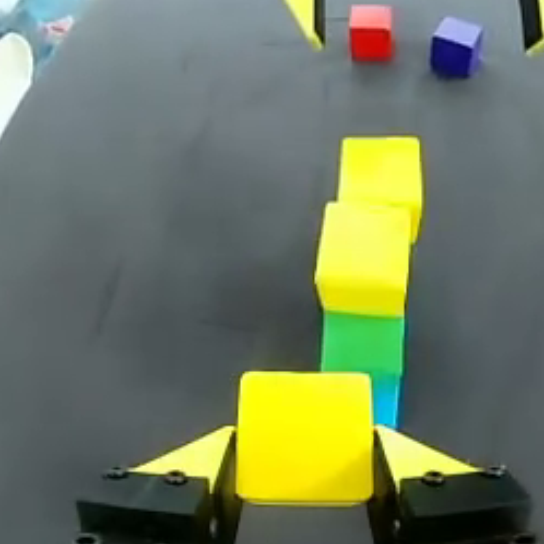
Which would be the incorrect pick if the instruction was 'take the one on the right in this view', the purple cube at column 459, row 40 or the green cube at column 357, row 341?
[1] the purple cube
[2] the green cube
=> [2]
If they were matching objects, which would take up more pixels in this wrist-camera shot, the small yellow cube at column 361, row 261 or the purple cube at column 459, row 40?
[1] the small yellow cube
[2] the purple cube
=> [1]
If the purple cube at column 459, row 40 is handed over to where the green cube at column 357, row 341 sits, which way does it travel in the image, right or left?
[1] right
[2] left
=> [2]
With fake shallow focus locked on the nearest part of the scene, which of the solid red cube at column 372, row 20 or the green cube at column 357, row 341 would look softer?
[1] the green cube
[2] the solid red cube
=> [2]
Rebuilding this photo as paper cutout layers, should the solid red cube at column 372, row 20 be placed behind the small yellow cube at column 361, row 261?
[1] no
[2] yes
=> [2]
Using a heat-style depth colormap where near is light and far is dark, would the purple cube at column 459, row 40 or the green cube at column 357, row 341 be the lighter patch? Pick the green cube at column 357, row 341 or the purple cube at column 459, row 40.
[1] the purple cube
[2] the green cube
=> [2]
